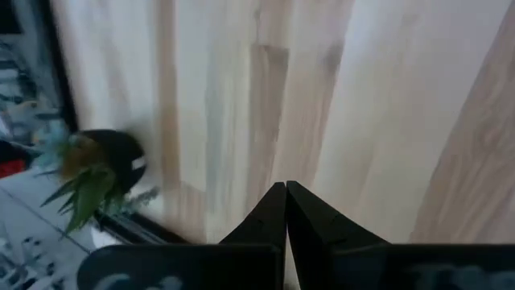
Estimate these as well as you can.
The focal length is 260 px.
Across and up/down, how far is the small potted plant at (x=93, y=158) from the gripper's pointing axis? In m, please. Move the gripper 0.204 m to the left and 0.059 m down.
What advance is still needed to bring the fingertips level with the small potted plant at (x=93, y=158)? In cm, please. Still 18.2 cm.
